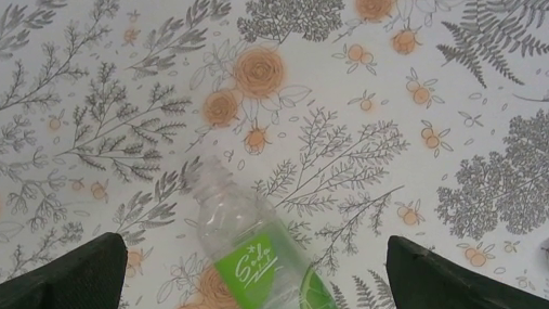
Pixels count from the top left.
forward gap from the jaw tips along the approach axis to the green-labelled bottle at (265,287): 0.047 metres
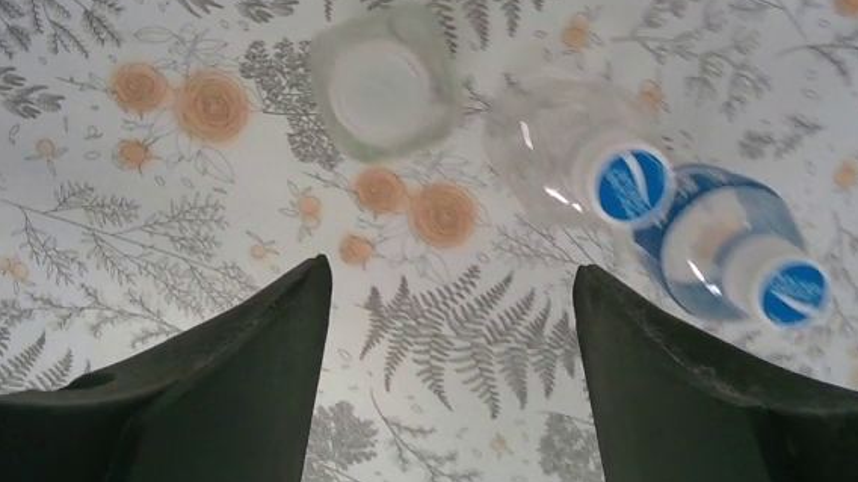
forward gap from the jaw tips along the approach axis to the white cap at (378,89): 0.186 metres
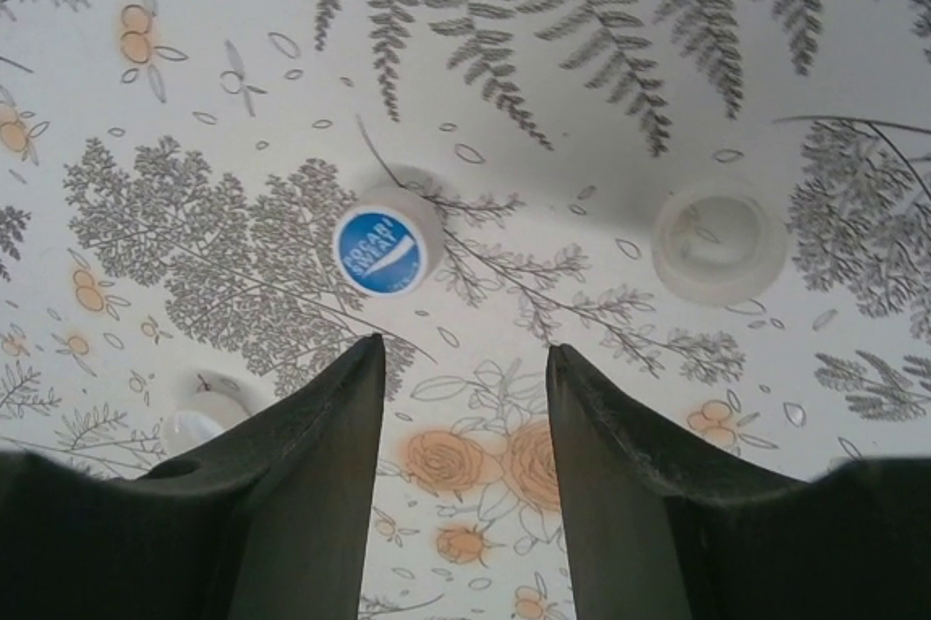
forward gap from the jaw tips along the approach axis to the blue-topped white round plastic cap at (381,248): 0.039 metres
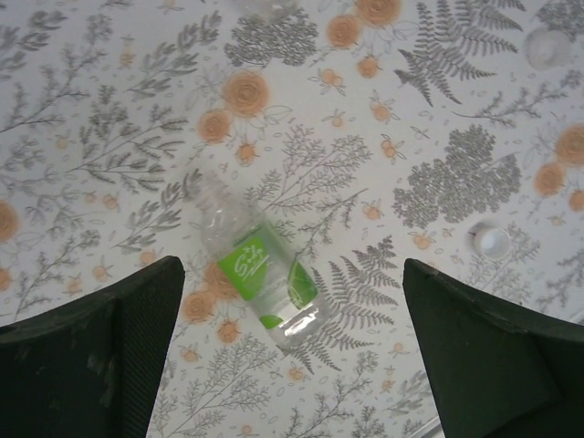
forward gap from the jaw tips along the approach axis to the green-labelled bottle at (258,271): 0.072 metres
